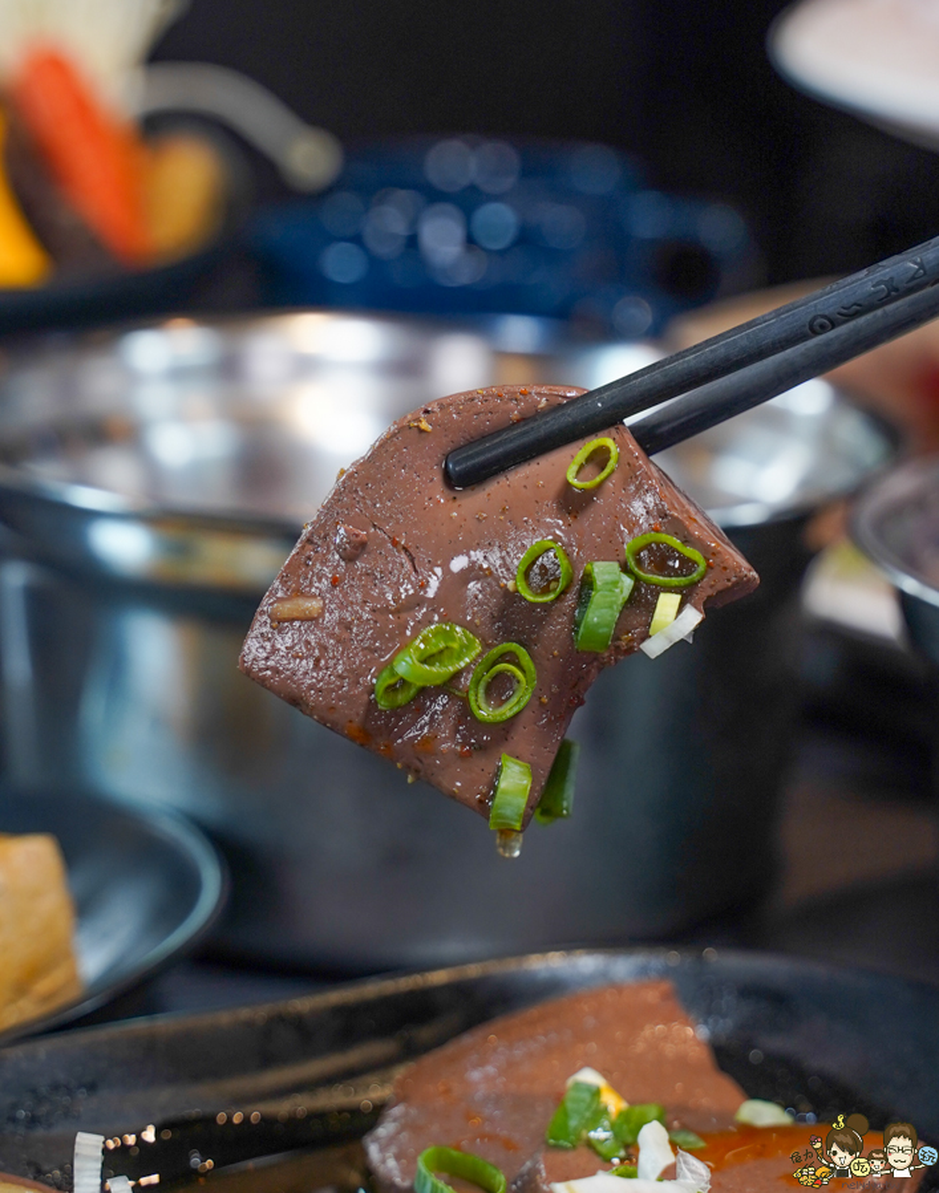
The z-distance from the camera to the orange vegetable @ (x=84, y=150) is 60.8 centimetres.
The actual distance between the duck blood curd slice @ (x=468, y=584) and the chopped green onion @ (x=599, y=604) is close to 1.6 centimetres.
The surface at (x=288, y=880) has a depth from the camera of 34.5 centimetres.
The chopped green onion @ (x=599, y=604) sits 25.7 centimetres from the camera.
Looking through the camera, the duck blood curd slice @ (x=468, y=584) is about 26.1 centimetres away.
As for the surface at (x=523, y=118) and the surface at (x=498, y=731), the farther away is the surface at (x=523, y=118).
The surface at (x=639, y=956) appears at a camera distance of 32.0 centimetres.
